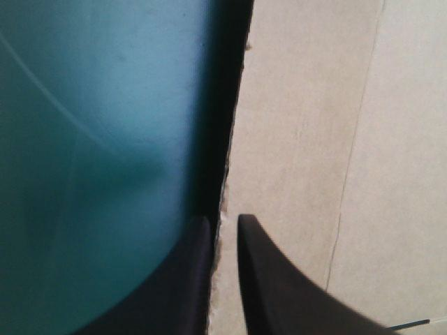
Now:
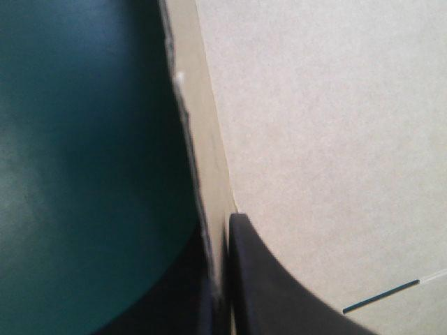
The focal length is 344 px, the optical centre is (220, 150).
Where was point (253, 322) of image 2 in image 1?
on the gripper
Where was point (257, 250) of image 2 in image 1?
on the gripper
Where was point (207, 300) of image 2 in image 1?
on the gripper
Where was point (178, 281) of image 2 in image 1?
on the gripper
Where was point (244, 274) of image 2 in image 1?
on the gripper
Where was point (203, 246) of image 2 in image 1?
on the gripper
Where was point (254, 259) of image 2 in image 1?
on the gripper
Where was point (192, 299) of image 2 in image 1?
on the gripper
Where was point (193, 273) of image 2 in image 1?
on the gripper
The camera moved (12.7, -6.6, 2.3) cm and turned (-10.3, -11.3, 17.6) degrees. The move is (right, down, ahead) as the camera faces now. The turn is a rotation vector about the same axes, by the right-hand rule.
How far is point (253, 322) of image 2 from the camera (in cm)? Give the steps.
In image 1: it moves with the camera, so can't triangulate
Depth by eye ≈ 6.1 cm
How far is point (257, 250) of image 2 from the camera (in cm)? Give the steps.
In image 1: it moves with the camera, so can't triangulate
Depth by eye ≈ 9.1 cm
